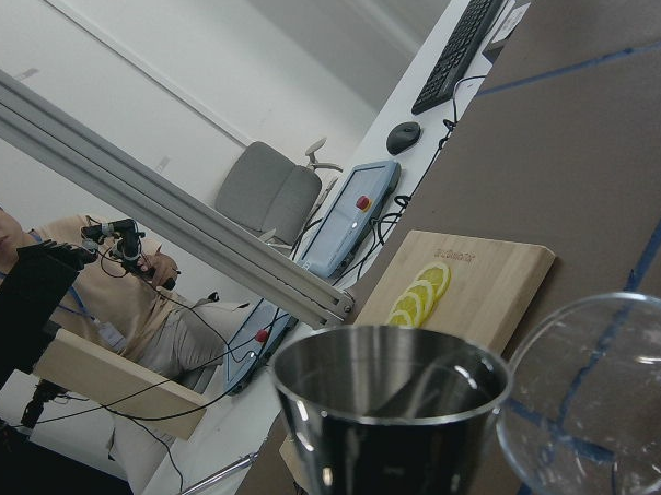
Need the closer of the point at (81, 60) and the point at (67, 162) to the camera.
the point at (67, 162)
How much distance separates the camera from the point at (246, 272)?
0.65 m
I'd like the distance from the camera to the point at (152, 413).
1.23 m
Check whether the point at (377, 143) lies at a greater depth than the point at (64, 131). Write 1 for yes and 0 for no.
1
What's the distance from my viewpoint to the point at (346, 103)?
2.82 m
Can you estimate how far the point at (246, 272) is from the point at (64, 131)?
0.26 m
